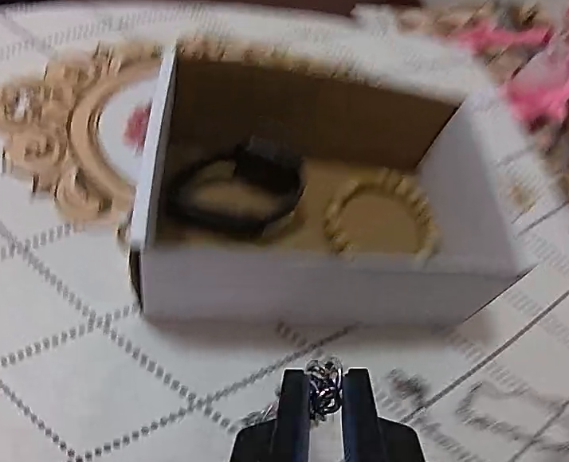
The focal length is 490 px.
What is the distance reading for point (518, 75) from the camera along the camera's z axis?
79.1 cm

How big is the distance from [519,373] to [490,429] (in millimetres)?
46

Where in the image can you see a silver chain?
[323, 392]

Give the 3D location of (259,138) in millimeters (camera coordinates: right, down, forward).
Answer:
(-16, -57, 298)

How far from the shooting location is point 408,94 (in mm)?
276

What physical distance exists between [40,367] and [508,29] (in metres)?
1.00

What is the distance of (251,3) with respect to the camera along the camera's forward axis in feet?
3.93

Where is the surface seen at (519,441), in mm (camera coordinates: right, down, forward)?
(135, 122, 242)

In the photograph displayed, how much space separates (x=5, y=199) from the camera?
250 millimetres

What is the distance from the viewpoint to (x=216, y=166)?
0.958 feet

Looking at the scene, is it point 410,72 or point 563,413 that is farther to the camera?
point 410,72

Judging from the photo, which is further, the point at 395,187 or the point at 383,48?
the point at 383,48

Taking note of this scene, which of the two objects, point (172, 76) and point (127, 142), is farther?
point (127, 142)

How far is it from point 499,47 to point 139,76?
77.2cm

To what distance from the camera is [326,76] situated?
0.865ft

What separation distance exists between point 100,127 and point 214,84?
0.09 m

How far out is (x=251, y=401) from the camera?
0.23 metres

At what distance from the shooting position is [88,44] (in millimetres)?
335
